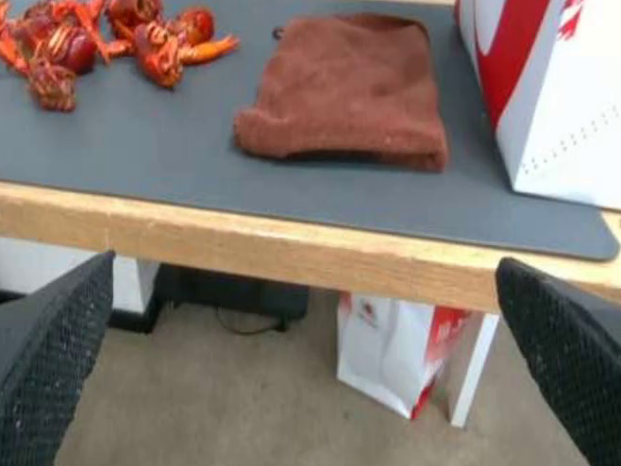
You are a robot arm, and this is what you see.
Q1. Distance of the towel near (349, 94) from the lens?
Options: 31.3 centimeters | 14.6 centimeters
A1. 31.3 centimeters

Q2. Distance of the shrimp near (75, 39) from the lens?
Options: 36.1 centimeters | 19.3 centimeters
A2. 36.1 centimeters

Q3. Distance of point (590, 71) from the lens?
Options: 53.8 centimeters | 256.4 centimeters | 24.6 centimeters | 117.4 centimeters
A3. 24.6 centimeters

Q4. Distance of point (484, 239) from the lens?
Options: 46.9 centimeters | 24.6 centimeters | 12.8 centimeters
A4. 24.6 centimeters

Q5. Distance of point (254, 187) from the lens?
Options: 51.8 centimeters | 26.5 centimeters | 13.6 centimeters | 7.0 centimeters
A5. 26.5 centimeters

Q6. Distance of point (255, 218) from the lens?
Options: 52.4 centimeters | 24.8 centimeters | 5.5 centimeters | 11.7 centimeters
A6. 24.8 centimeters

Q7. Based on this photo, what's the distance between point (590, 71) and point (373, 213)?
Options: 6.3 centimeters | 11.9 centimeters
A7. 11.9 centimeters

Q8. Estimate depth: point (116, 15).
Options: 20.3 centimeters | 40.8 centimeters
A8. 40.8 centimeters

